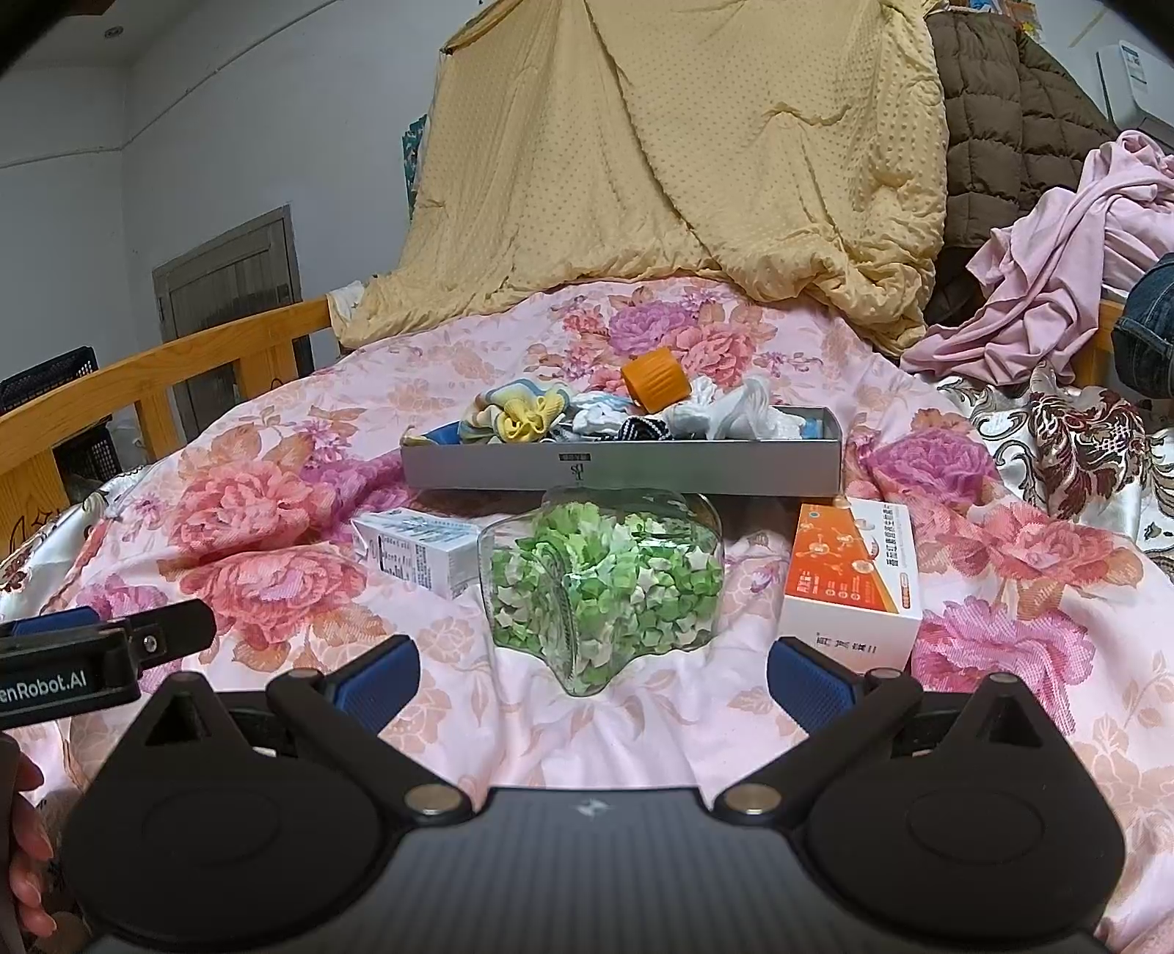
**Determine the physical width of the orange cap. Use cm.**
roughly 5 cm

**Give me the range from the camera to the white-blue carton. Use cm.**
roughly 35 cm

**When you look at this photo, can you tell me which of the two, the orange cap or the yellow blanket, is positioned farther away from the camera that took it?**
the yellow blanket

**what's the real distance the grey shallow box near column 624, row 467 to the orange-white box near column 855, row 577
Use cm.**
roughly 17 cm

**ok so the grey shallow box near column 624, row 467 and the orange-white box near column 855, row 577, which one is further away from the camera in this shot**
the grey shallow box

